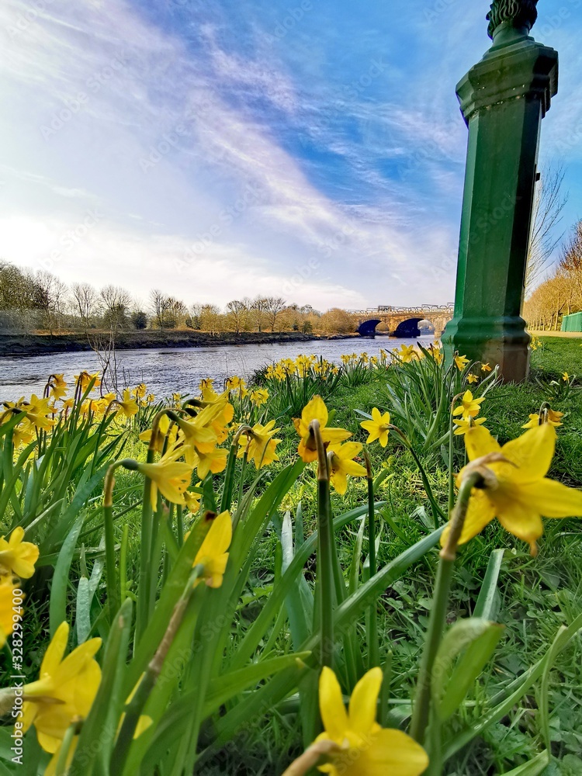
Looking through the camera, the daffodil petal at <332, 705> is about 17.8 cm away.
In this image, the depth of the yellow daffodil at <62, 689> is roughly 20.6 cm.
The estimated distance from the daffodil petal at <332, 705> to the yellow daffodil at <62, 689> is 12.2 cm.
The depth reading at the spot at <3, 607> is 21.5 cm.
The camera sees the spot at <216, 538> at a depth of 24.2 cm.
